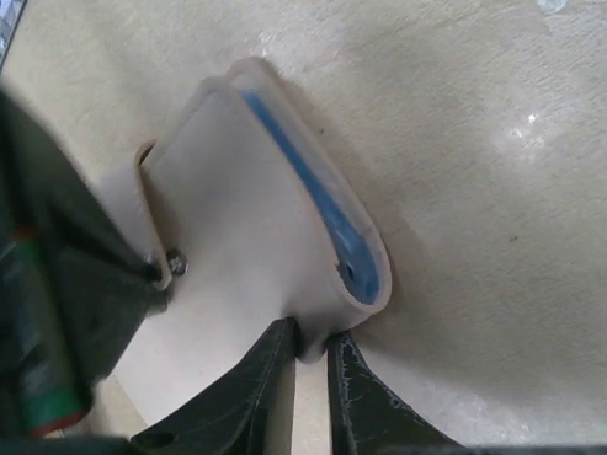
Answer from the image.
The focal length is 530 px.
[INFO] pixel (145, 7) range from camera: 16.1 cm
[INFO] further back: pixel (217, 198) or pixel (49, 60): pixel (49, 60)
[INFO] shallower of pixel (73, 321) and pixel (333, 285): pixel (73, 321)
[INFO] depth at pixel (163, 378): 18.2 cm
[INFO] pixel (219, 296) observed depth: 16.1 cm
